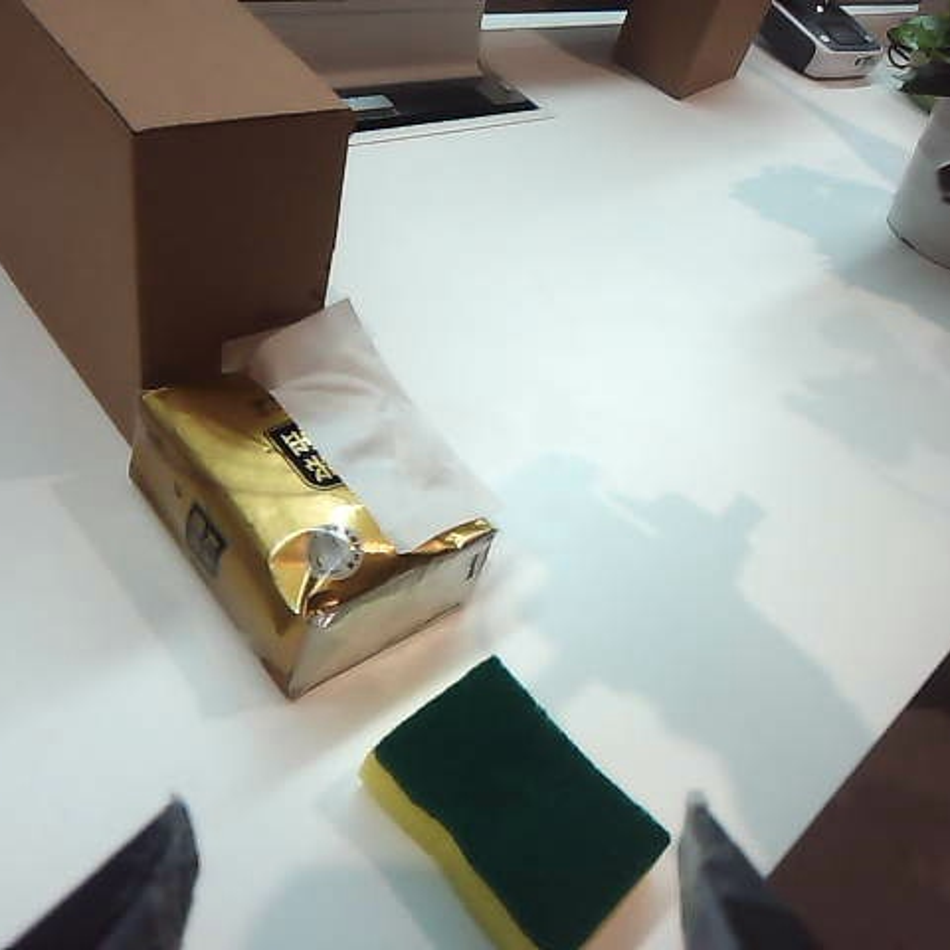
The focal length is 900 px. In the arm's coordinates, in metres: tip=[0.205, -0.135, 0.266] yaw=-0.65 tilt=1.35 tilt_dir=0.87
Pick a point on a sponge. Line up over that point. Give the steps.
Sponge: pixel (517, 804)
Where the gripper would land: below the image
Error right in the image ≈ 0.058 m
Error up in the image ≈ 0.126 m
Image right, in the arm's axes = (cos(yaw), sin(yaw)) = (cos(-0.65), sin(-0.65)) = (0.796, -0.605)
Image up, in the arm's axes = (-sin(yaw), cos(yaw)) = (0.605, 0.796)
Move = error right * image right + error up * image up = 0.058 * (0.796, -0.605) + 0.126 * (0.605, 0.796) = (0.122, 0.065) m
New position = tip + move = (0.205, -0.135) + (0.122, 0.065) = (0.327, -0.070) m
Length of the move = sqrt(0.122^2 + 0.065^2) = 0.138 m
Lined up already (within 0.02 m)? 0.138 >= 0.02, so no
